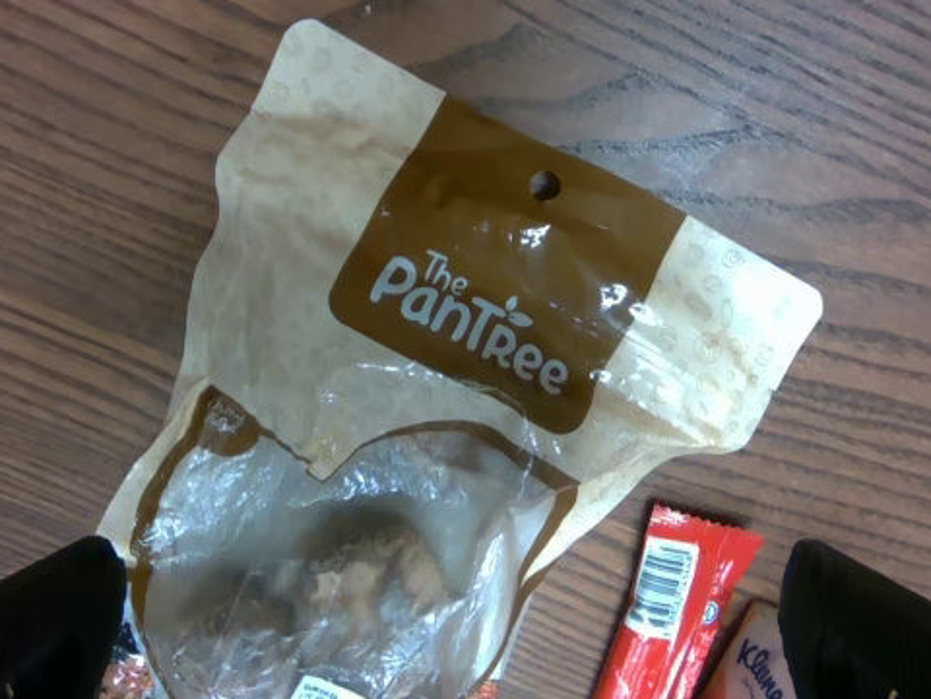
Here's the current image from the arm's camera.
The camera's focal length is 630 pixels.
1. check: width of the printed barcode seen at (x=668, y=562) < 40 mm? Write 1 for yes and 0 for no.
1
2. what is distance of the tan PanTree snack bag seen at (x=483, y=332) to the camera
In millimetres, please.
~154 mm
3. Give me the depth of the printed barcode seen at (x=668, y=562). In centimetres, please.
~18.9 cm
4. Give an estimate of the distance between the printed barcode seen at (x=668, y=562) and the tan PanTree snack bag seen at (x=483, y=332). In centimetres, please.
~9.6 cm
